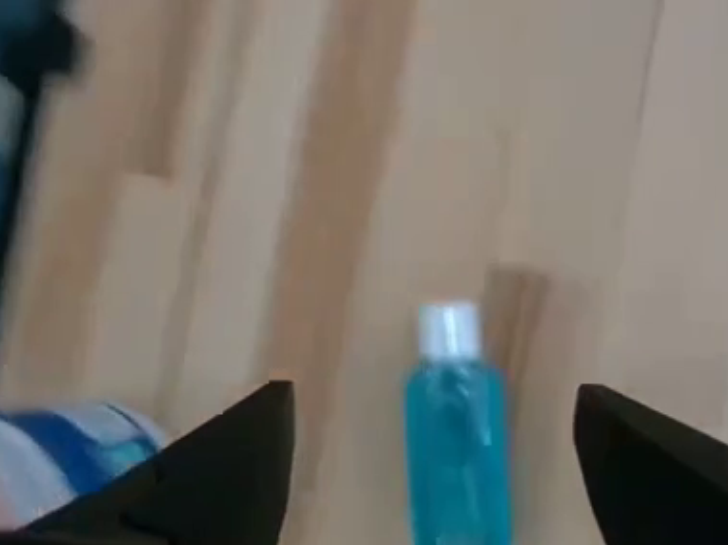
nearer the camera, the small blue bottle at (456, 457) or the spot at (29, 311):
The small blue bottle at (456, 457).
range to the spot at (504, 47):
24.0 centimeters.
true distance the spot at (135, 294) to the small blue bottle at (456, 457):
16.1 centimeters.
the spot at (135, 294) depth estimate:
28.2 centimeters.
the spot at (189, 64) or the spot at (709, 298) in front:
The spot at (709, 298).
